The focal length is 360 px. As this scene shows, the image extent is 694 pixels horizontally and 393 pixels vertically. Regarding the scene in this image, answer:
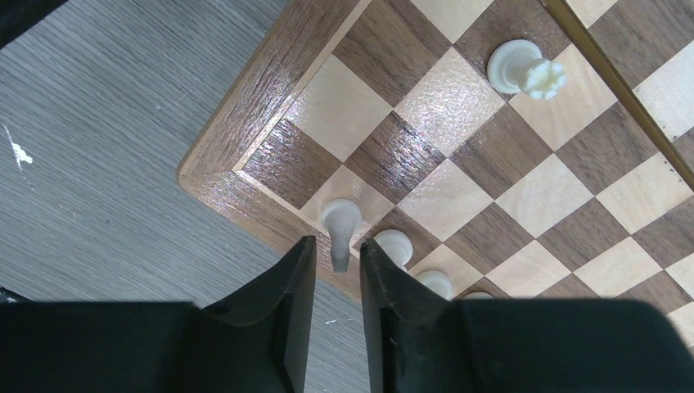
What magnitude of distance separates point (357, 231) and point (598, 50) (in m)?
0.115

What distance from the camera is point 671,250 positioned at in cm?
16.3

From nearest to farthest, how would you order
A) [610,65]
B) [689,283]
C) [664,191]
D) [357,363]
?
1. [610,65]
2. [664,191]
3. [689,283]
4. [357,363]

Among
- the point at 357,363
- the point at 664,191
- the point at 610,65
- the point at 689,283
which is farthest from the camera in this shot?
the point at 357,363

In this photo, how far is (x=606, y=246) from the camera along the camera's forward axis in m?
0.163

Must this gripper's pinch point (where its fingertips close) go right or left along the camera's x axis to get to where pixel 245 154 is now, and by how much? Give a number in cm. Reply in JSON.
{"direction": "left", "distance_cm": 3.7}

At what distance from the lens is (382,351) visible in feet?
0.241

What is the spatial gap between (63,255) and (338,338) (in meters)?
0.174

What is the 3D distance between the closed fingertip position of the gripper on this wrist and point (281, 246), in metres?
0.032

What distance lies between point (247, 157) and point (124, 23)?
0.077 metres

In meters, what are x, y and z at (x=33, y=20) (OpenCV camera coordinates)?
(-0.053, -0.031, 0.060)

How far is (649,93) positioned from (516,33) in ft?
0.189

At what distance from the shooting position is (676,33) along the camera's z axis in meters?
0.121

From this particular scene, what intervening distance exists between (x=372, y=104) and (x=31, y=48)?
0.492 feet

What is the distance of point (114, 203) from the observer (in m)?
0.188

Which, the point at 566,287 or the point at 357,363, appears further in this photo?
the point at 357,363

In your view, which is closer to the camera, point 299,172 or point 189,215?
point 299,172

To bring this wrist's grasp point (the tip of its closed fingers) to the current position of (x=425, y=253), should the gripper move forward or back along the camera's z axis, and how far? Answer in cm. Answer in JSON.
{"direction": "forward", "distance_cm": 1.9}

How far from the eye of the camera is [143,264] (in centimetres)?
20.8

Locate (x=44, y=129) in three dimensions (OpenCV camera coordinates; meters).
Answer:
(-0.144, -0.034, 0.169)

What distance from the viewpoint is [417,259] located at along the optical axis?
170 millimetres

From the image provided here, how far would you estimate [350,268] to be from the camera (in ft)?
0.570

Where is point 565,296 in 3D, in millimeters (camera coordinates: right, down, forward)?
(115, 49, 180)

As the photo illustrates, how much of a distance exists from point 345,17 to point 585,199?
125 millimetres

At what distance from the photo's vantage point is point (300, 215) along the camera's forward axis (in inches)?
6.27

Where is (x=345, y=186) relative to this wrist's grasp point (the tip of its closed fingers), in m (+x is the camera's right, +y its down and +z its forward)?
(0.004, -0.024, 0.002)
